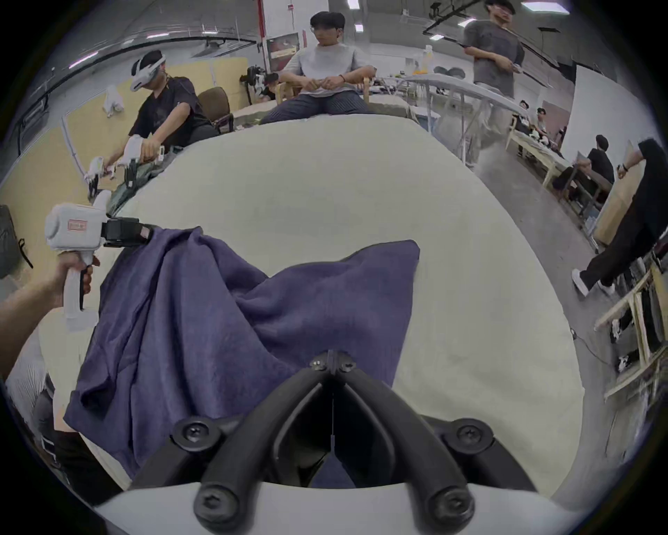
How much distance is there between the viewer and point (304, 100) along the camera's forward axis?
851mm

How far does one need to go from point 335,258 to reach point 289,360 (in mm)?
119

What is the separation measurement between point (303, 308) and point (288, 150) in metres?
0.447

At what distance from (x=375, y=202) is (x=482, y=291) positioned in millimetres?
189

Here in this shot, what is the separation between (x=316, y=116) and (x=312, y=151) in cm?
78.6

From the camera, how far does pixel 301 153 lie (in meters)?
0.421

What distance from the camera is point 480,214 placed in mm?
263

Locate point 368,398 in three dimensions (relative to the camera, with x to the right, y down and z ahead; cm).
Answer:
(1.4, 5.4, 7.0)

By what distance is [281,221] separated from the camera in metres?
0.262

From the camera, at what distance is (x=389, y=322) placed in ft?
0.509

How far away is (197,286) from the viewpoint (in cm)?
16.2

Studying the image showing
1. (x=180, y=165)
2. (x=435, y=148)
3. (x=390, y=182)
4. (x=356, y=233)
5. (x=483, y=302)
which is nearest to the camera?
(x=483, y=302)

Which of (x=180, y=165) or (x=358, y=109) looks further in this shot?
(x=358, y=109)

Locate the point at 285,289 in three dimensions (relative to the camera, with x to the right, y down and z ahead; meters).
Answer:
(-0.043, 0.019, 0.170)

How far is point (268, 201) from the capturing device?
0.296m

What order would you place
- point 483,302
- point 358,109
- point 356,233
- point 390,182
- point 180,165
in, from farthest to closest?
point 358,109 > point 180,165 > point 390,182 > point 356,233 > point 483,302

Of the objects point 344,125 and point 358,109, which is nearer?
point 344,125

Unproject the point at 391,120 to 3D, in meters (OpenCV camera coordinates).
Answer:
(0.231, -0.589, 0.628)

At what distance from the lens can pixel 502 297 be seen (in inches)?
6.88

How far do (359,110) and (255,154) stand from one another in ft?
2.187

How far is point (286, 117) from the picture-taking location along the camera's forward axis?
829 millimetres

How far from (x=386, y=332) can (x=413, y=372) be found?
45 millimetres

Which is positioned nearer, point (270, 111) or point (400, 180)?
point (400, 180)
